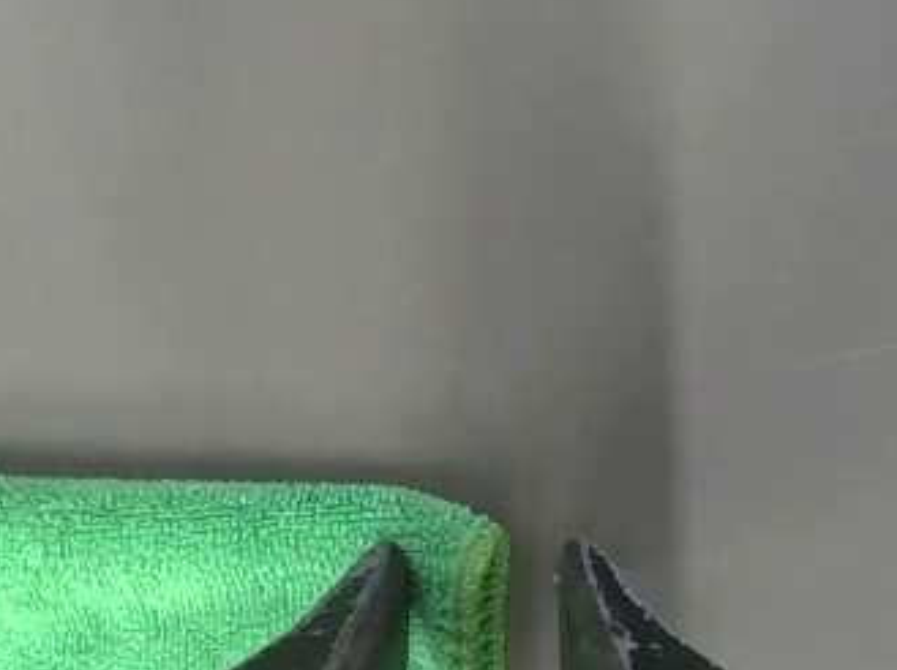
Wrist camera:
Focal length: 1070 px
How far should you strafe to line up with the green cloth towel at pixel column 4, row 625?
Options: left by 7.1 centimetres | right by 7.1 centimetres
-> left by 7.1 centimetres
